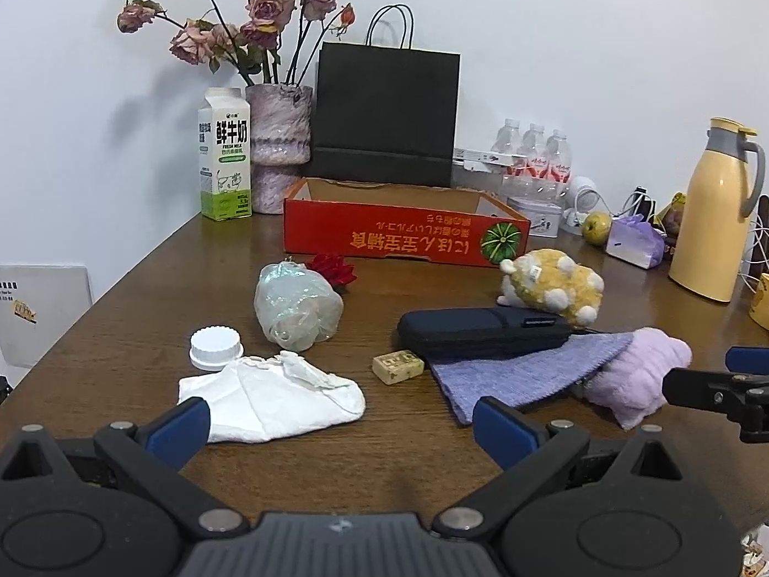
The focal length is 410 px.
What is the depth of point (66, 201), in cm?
81.7
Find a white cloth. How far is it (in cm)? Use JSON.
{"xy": [278, 400], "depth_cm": 24.4}
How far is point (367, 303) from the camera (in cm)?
40.8
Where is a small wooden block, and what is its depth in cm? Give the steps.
Location: (398, 367)
Opposite edges: (373, 373), (423, 361)
Size in the image = √((423 - 373)² + (373 - 361)²) = 51 px
True size ≈ 3.7 cm
Distance = focal length · true size / size in the image = 410 · 3.7 / 51 = 29.7 cm
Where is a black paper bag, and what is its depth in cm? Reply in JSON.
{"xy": [386, 116], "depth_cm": 68.3}
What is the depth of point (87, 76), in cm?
70.4
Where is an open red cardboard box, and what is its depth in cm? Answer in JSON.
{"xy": [399, 238], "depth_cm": 52.0}
